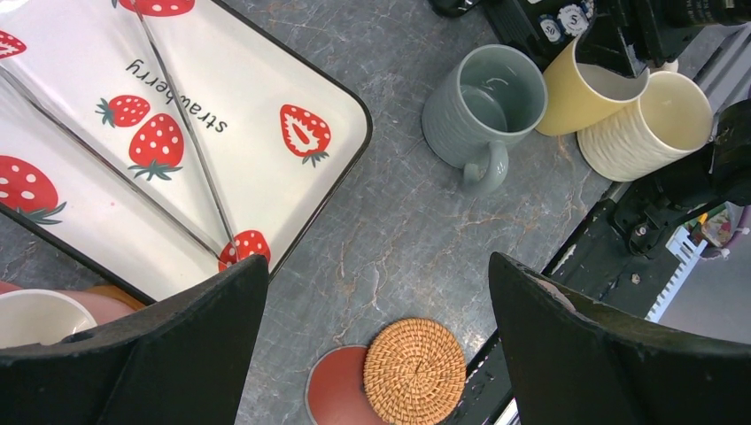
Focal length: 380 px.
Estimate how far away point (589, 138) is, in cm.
42.8
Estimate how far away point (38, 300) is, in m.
0.222
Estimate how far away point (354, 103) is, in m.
0.384
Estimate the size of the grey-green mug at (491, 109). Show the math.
True span: about 12.1 cm
Opposite edges: (446, 161), (533, 63)
Apparent span = sqrt((533 - 446)^2 + (161 - 63)^2) = 131 px
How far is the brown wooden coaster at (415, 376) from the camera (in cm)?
36.9
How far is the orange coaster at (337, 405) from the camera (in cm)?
33.4
